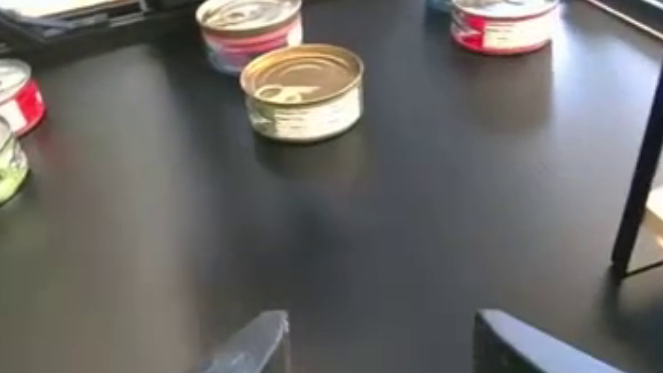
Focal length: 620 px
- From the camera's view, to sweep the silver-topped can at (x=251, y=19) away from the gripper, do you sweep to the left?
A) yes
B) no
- A) yes
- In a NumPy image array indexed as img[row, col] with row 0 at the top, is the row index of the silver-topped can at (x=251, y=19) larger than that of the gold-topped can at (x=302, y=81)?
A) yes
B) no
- B) no
